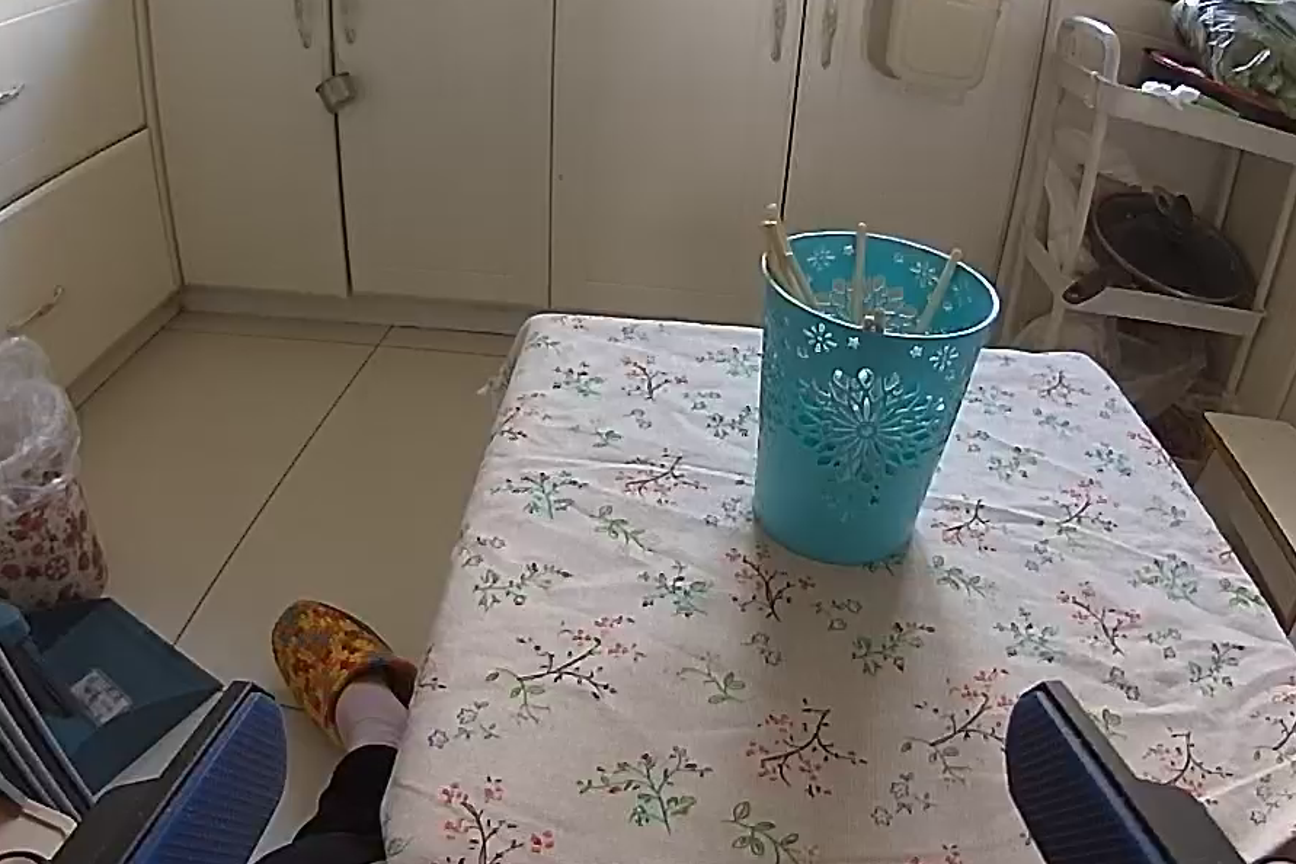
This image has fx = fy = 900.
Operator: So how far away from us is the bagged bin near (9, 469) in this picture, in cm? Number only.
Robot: 80.3
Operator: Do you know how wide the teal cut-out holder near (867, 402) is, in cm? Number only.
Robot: 11.4
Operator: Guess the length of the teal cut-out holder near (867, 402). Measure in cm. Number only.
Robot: 19.7
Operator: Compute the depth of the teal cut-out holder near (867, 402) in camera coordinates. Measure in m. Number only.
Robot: 0.439
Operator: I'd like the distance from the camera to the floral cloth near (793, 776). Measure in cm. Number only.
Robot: 38.3
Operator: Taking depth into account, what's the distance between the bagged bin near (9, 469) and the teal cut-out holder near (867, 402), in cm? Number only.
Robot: 88.4
